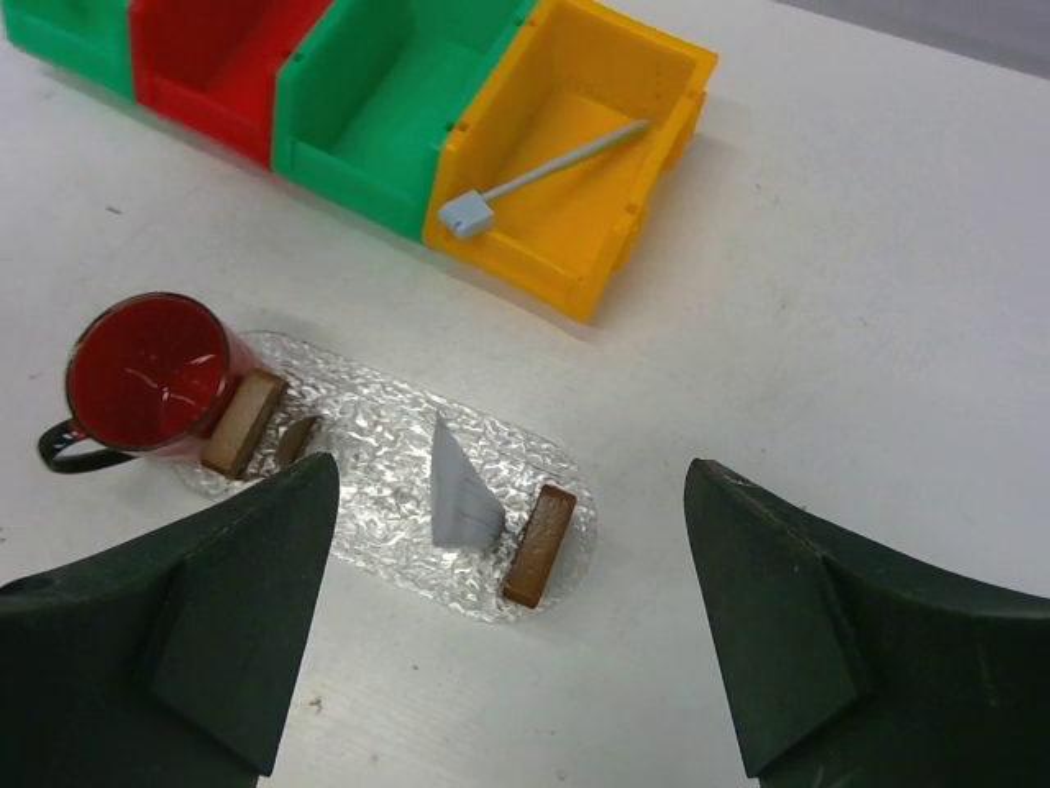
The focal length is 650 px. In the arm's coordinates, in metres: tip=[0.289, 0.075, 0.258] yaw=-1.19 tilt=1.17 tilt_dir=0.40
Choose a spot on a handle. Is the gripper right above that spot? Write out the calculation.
Handle: pixel (63, 435)
Spot straight below the gripper: (526, 536)
Error right in the image ~ -0.244 m
Error up in the image ~ 0.050 m
Image right, in the arm's axes = (cos(yaw), sin(yaw)) = (cos(-1.19), sin(-1.19)) = (0.372, -0.928)
Image up, in the arm's axes = (-sin(yaw), cos(yaw)) = (0.928, 0.372)
Move = error right * image right + error up * image up = -0.244 * (0.372, -0.928) + 0.050 * (0.928, 0.372) = (-0.044, 0.245) m
Goal = tip + move = (0.289, 0.075) + (-0.044, 0.245) = (0.245, 0.320) m
Length of the move = sqrt((-0.044)**2 + 0.245**2) = 0.249 m
Lined up (within 0.02 m)? 0.249 >= 0.02, so no
